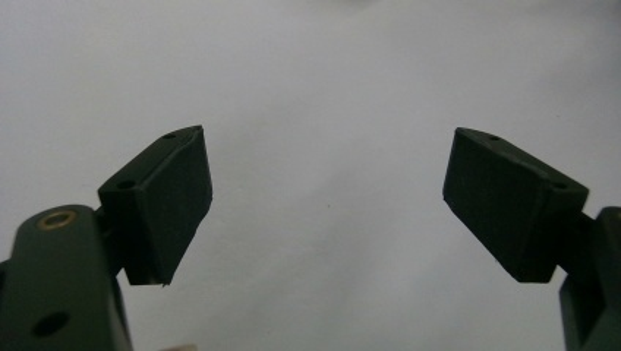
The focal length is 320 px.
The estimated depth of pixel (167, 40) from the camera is 238 millimeters.
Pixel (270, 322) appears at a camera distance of 149 millimeters.
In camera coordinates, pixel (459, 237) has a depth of 174 millimeters.
